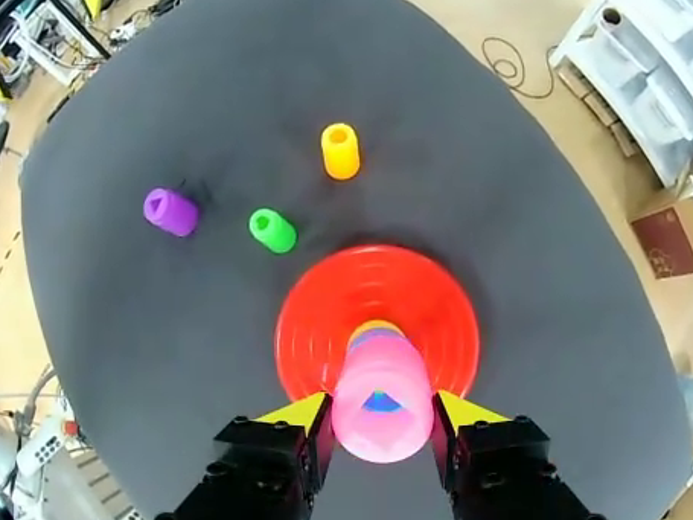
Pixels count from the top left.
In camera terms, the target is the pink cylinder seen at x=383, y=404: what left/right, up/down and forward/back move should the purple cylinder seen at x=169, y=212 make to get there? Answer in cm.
Right by 18.9 centimeters; down by 10.4 centimeters; back by 11.3 centimeters.
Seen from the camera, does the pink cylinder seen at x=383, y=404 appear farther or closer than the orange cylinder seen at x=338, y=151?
Closer.
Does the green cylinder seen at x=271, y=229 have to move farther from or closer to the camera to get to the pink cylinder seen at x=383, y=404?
Closer.
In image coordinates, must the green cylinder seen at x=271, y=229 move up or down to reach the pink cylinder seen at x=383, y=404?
Down.
